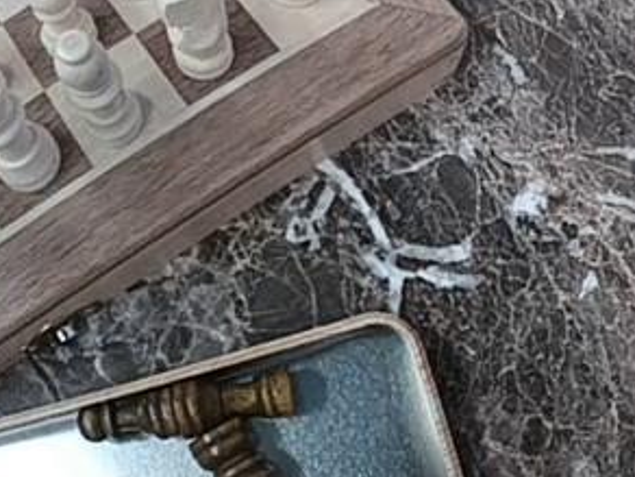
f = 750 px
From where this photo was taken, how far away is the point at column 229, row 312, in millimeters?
209
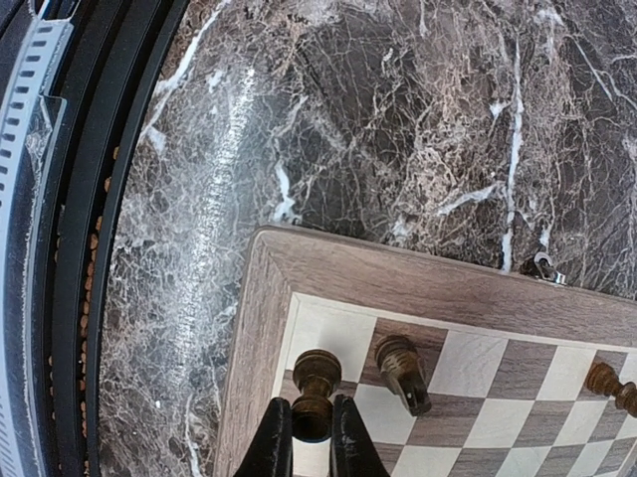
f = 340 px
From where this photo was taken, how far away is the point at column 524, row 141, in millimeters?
147
